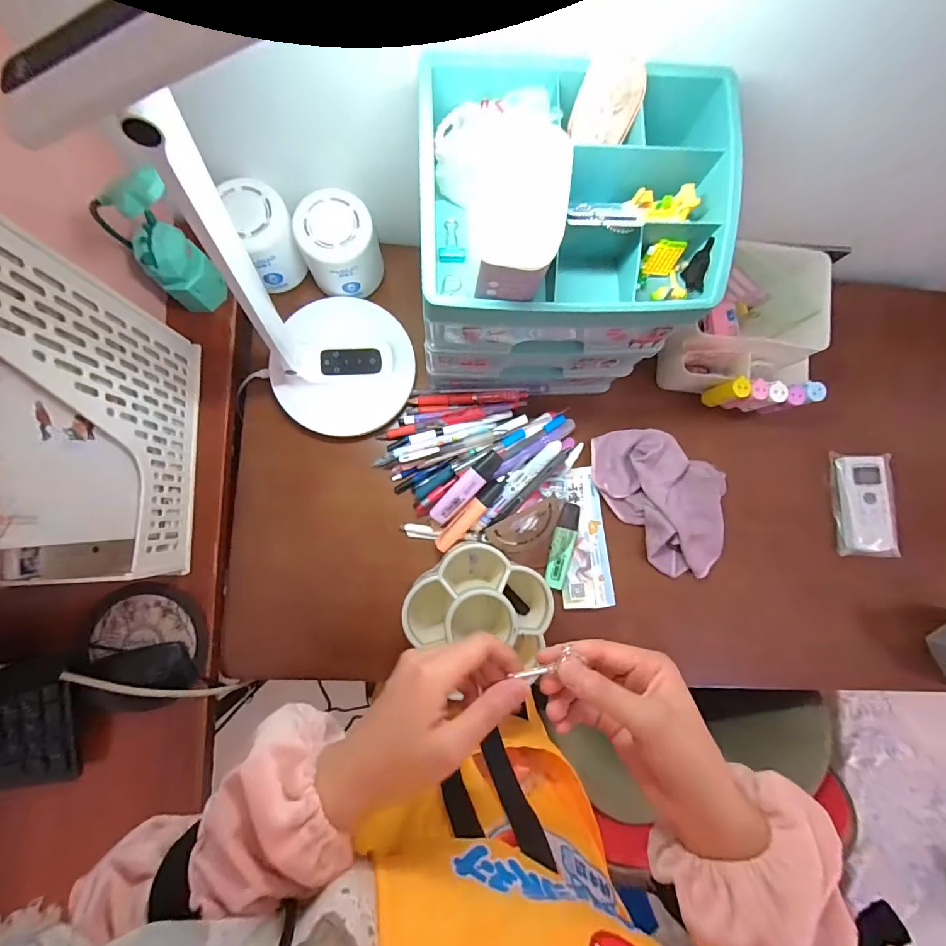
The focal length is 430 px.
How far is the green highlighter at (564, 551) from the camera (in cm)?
52.7
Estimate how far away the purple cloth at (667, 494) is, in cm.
53.4
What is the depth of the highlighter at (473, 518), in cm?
51.2
